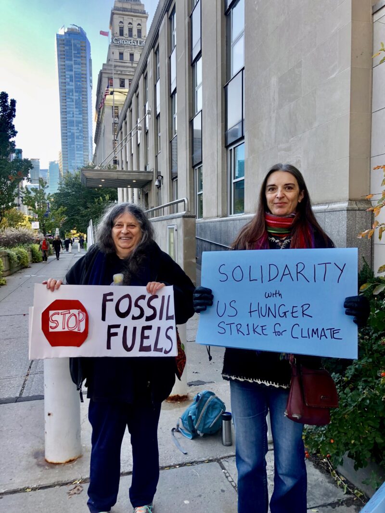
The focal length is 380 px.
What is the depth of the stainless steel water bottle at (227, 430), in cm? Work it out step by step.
Edges: (227, 411), (226, 446)
True size ≈ 29.2 cm
Apparent size = √((227 - 226)² + (446 - 411)²) = 35 px
Depth = focal length · true size / apparent size = 380 · 29.2 / 35 = 317.0 cm
